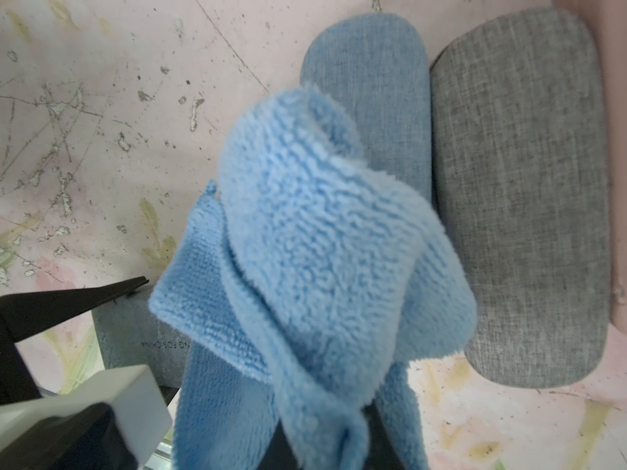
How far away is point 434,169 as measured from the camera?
0.397ft

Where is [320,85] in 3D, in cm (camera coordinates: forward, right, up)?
(12.2, 0.4, 6.5)

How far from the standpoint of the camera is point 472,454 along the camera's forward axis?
0.600 feet

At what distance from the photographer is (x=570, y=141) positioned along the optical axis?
0.097 meters

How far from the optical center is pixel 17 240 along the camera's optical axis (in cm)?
26.7

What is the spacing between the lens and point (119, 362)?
21.5cm

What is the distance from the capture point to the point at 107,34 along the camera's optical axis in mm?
185

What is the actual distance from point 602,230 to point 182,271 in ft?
0.531

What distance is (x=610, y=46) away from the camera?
3.64 inches

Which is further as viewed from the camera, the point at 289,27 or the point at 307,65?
the point at 289,27

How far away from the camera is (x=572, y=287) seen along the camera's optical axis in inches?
4.20

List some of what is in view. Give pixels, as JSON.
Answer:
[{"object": "cloth", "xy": [311, 244]}]

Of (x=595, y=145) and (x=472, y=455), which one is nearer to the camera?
(x=595, y=145)

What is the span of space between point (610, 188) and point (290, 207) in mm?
133

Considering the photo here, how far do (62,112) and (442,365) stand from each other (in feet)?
1.085

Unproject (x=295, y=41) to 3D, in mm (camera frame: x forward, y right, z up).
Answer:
(151, -10, 104)

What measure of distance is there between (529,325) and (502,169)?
0.067 metres

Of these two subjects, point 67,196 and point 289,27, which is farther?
point 67,196
